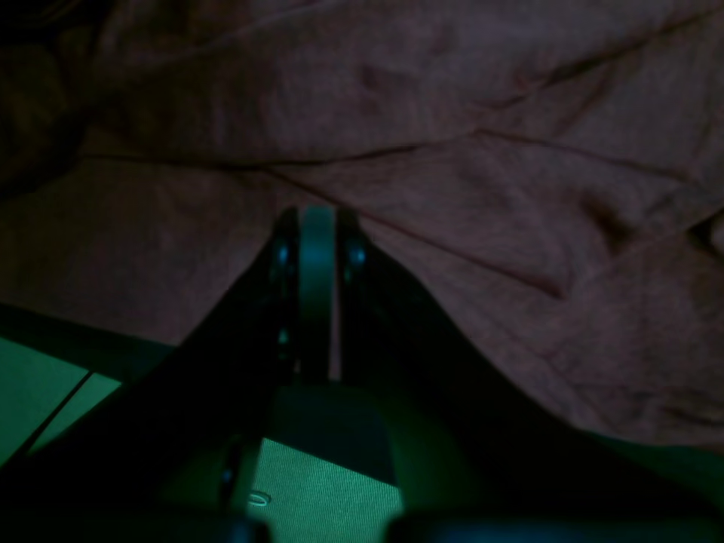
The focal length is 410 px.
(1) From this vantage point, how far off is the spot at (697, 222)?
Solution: 14.4 centimetres
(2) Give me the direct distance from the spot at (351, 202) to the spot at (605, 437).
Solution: 13.1 centimetres
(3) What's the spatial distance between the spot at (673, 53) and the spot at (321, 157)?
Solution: 11.2 centimetres
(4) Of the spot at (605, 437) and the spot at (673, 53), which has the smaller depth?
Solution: the spot at (673, 53)
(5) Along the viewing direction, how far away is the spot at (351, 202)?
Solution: 14.8 centimetres
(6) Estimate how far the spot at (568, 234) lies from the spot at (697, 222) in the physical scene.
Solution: 4.0 centimetres
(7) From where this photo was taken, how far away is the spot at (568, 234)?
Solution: 14.6 centimetres
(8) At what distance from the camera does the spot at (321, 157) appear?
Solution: 14.4 centimetres
